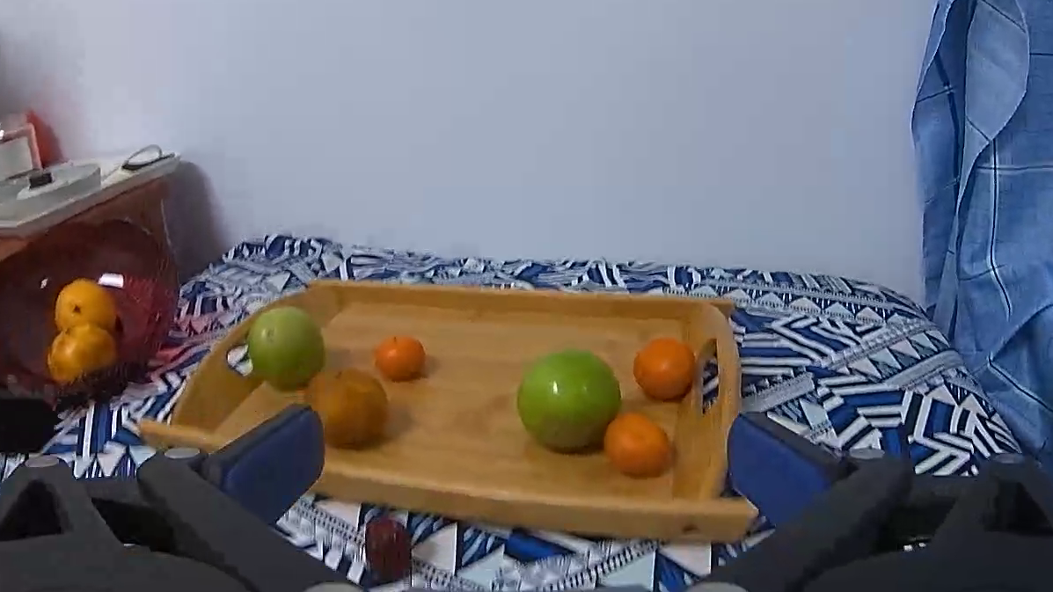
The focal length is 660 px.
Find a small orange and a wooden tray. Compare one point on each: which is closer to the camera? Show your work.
Small orange: pixel (635, 445), depth ≈ 34.2 cm
Wooden tray: pixel (455, 453), depth ≈ 37.8 cm
Comparison: 34.2 < 37.8
Answer: small orange
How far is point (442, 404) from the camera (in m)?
0.43
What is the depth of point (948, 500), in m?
0.07
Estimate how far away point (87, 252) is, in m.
0.56
